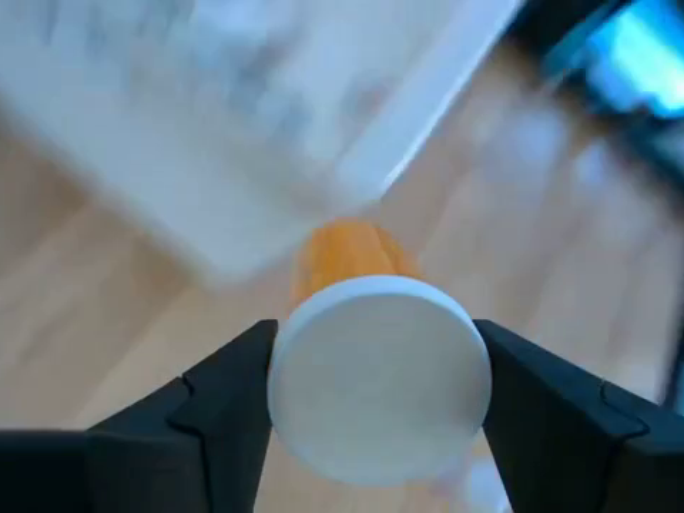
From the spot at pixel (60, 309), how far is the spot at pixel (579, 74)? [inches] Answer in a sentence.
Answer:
The direct distance between the spot at pixel (60, 309) and the spot at pixel (579, 74) works out to 25.9 in.
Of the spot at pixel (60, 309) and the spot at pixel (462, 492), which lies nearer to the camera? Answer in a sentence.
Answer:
Of the spot at pixel (60, 309) and the spot at pixel (462, 492), the camera is closer to the spot at pixel (60, 309).
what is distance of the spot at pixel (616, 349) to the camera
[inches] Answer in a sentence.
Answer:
The camera sees the spot at pixel (616, 349) at a depth of 20.7 in.
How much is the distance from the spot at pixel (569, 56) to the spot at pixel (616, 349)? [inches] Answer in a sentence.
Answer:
The estimated distance from the spot at pixel (616, 349) to the spot at pixel (569, 56) is 14.5 in.
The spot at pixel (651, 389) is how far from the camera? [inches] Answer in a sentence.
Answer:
The spot at pixel (651, 389) appears at a camera distance of 21.0 in.
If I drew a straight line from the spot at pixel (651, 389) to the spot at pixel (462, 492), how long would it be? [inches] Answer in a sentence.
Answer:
The estimated distance from the spot at pixel (462, 492) to the spot at pixel (651, 389) is 11.3 in.
